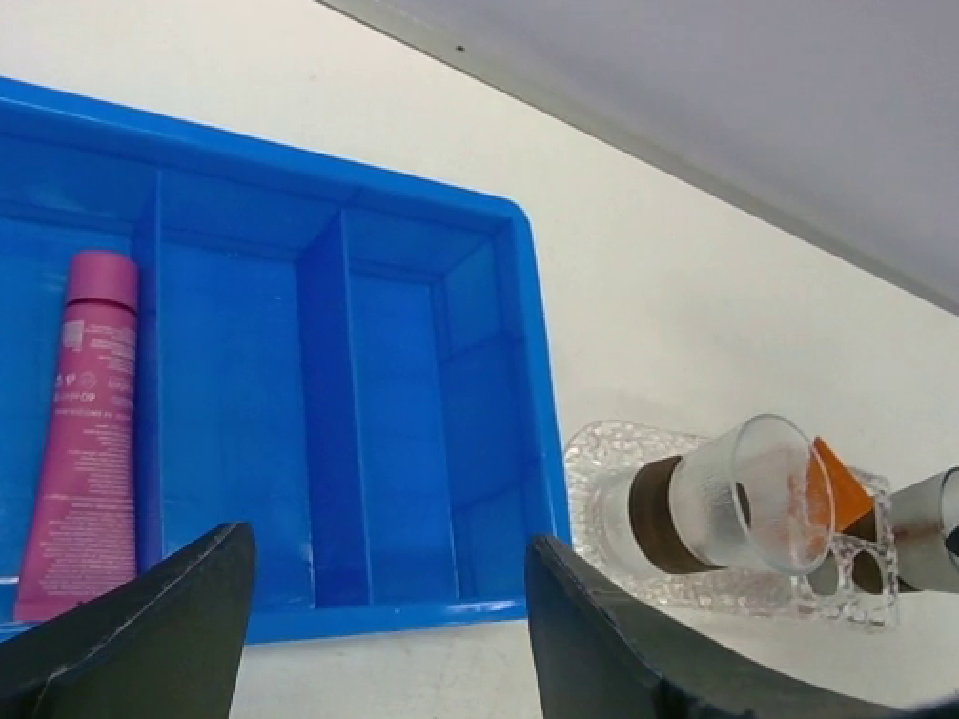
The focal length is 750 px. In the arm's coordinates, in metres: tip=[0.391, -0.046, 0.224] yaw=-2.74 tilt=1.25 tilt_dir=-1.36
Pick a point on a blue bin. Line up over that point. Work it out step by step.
Blue bin: at (346, 376)
Going straight down, the gripper lands at: (164, 624)
Offset right in the picture ≈ 0.055 m
Offset up in the picture ≈ 0.107 m
Picture right, in the arm's axes = (cos(yaw), sin(yaw)) = (cos(-2.74), sin(-2.74)) = (-0.920, -0.391)
Picture up, in the arm's axes = (-sin(yaw), cos(yaw)) = (0.391, -0.920)
Move = offset right * picture right + offset up * picture up = 0.055 * (-0.920, -0.391) + 0.107 * (0.391, -0.920) = (-0.009, -0.120) m
Goal = tip + move = (0.391, -0.046) + (-0.009, -0.120) = (0.382, -0.166) m
Distance to move = sqrt((-0.009)^2 + (-0.120)^2) = 0.120 m
Lined up already (within 0.02 m)? 0.120 >= 0.02, so no
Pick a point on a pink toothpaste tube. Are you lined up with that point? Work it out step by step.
Pink toothpaste tube: at (82, 527)
Going straight down, the gripper lands at: (164, 624)
Offset right in the picture ≈ -0.040 m
Offset up in the picture ≈ 0.033 m
Picture right, in the arm's axes = (cos(yaw), sin(yaw)) = (cos(-2.74), sin(-2.74)) = (-0.920, -0.391)
Picture up, in the arm's axes = (-sin(yaw), cos(yaw)) = (0.391, -0.920)
Move = offset right * picture right + offset up * picture up = -0.040 * (-0.920, -0.391) + 0.033 * (0.391, -0.920) = (0.050, -0.015) m
Goal = tip + move = (0.391, -0.046) + (0.050, -0.015) = (0.441, -0.061) m
Distance to move = sqrt(0.050^2 + (-0.015)^2) = 0.052 m
Lined up (within 0.02 m)? 0.052 >= 0.02, so no
